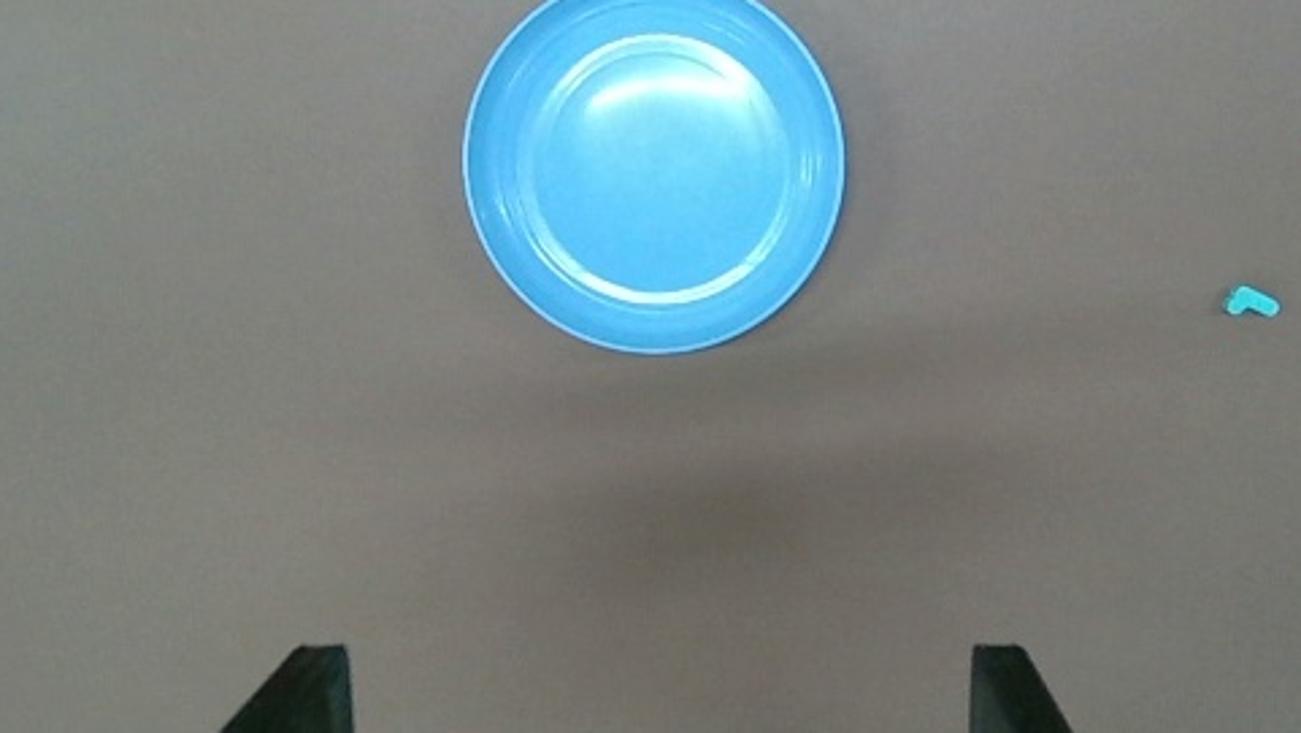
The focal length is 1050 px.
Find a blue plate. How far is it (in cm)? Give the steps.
Location: (653, 139)
Edges: (466, 162), (842, 162)
Size in pixels = 842 - 466 = 376 px
Physical size ≈ 19.6 cm
Depth = focal length * physical size / size in pixels = 1050 * 19.6 / 376 = 54.7 cm
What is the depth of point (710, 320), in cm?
56.0
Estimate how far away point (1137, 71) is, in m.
0.551
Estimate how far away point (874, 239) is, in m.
0.567
